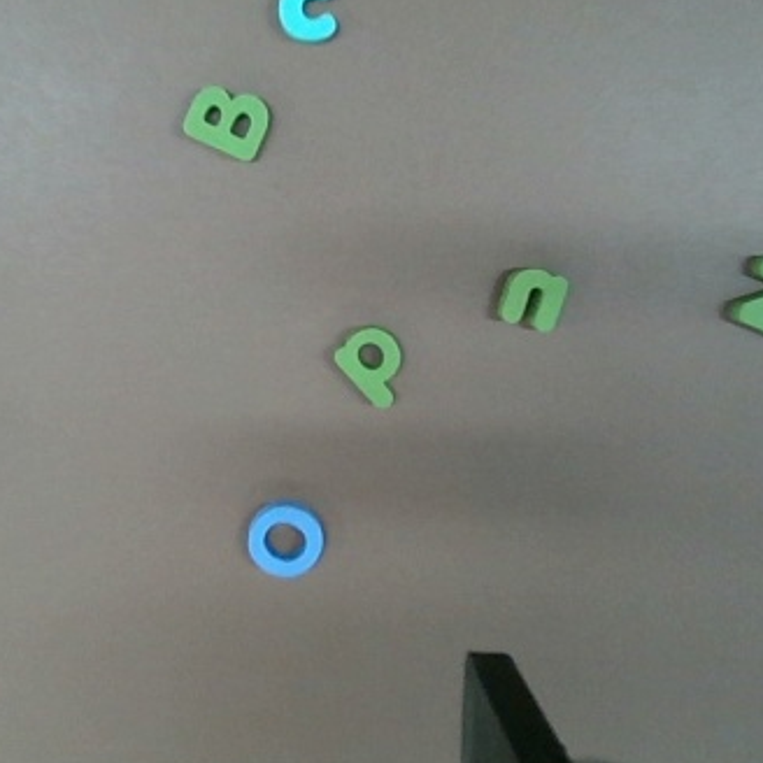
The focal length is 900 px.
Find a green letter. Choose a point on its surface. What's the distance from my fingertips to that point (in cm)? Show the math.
Where the fingertips would meet: at (199, 695), depth: about 16.4 cm
Green letter: at (215, 112), depth: about 36.8 cm
Ahead = object depth - fingertip depth = 36.8 - 16.4 = 20.4 cm
Right of the fingertips: about -0.6 cm
Down from the fingertips: about -16.1 cm
Total distance = sqrt(ahead^2 + right^2 + down^2) = sqrt(20.4^2 + (-0.6)^2 + (-16.1)^2) = 26.0 cm
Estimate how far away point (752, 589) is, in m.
0.41
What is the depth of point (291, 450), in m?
0.40
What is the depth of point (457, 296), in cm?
38.3
